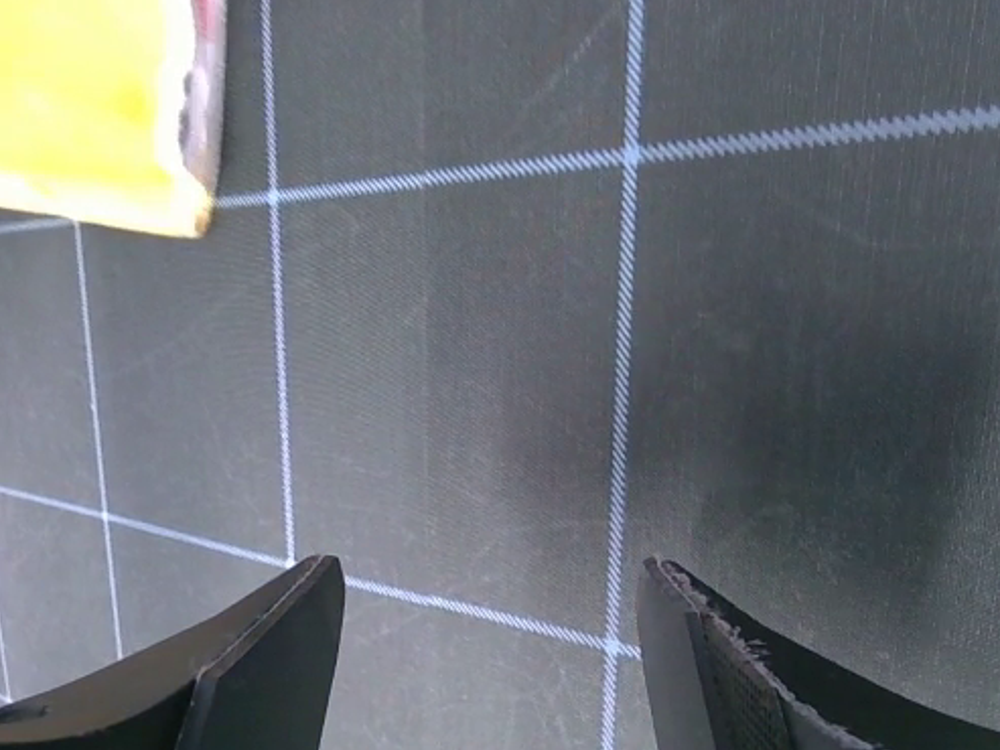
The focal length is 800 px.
Counting only the direction the gripper points, the yellow towel at (49,106) is ahead of the jaw tips by 0.17 meters.
The left/right gap between the gripper fingers and the yellow towel at (49,106) measures 0.15 meters to the left.
